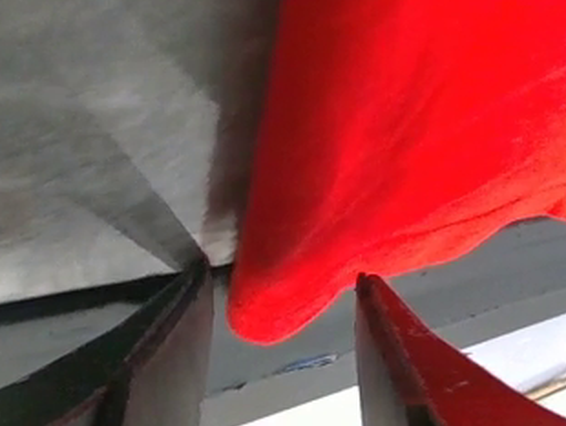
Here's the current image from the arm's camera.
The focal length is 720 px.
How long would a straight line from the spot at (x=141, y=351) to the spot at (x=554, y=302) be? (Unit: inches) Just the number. 10.9
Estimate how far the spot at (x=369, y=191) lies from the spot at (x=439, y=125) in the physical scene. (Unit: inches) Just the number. 0.7
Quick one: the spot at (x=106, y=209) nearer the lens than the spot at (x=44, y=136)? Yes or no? No
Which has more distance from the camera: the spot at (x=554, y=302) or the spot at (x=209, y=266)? spot at (x=554, y=302)
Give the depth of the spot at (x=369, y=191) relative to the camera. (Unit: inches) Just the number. 5.1
